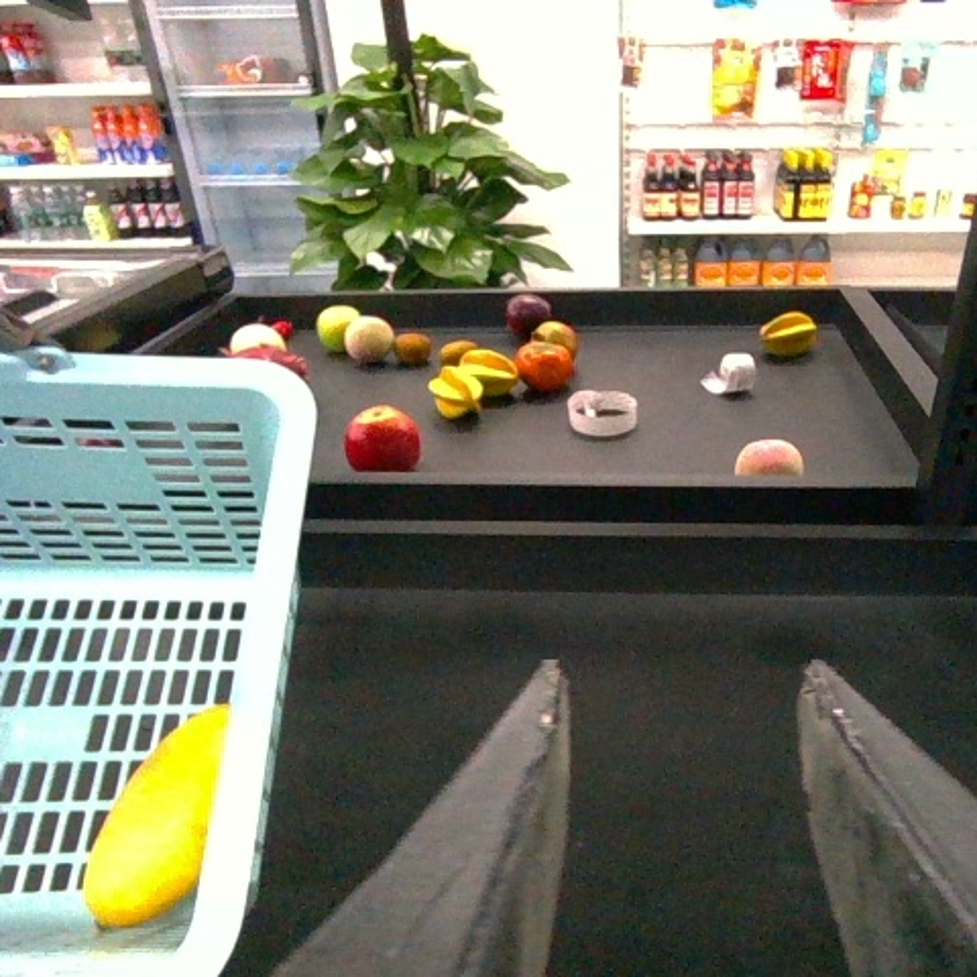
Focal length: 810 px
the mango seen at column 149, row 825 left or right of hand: left
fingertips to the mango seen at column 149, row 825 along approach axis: 197 millimetres
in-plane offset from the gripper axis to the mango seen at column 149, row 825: left by 241 millimetres and down by 284 millimetres
